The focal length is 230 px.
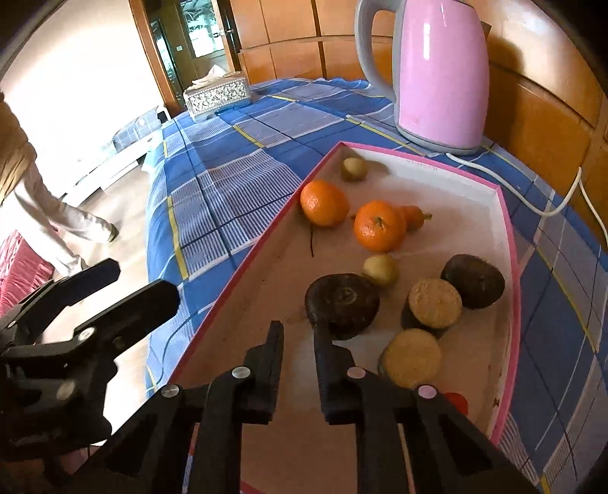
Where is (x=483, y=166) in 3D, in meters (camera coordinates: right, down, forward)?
(0.257, -0.137, 0.227)

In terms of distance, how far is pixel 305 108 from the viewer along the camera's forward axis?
39.9 cm

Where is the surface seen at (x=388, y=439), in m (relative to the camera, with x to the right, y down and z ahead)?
(0.024, 0.046, 0.046)

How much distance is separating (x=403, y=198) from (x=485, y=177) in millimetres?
143

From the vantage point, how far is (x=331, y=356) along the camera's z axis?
91 millimetres

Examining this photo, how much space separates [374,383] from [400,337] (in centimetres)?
4.9

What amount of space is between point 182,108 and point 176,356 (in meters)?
2.590

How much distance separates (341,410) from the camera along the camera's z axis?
6.4 centimetres

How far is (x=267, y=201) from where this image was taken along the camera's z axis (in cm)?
23.1

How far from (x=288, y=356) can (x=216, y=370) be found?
0.050 metres

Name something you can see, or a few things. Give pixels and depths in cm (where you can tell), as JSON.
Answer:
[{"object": "shallow pink-rimmed tray", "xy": [514, 266]}, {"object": "smaller orange fruit", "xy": [414, 216], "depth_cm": 16.5}, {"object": "pink kettle", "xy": [442, 76]}]

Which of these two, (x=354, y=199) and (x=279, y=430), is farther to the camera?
(x=354, y=199)

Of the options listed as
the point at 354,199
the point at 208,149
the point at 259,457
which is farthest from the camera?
the point at 208,149

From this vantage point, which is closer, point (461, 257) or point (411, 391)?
point (411, 391)

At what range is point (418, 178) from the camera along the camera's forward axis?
212mm

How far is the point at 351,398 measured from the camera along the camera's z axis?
0.069 metres

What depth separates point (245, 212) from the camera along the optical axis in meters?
0.225

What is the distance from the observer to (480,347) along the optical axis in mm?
116
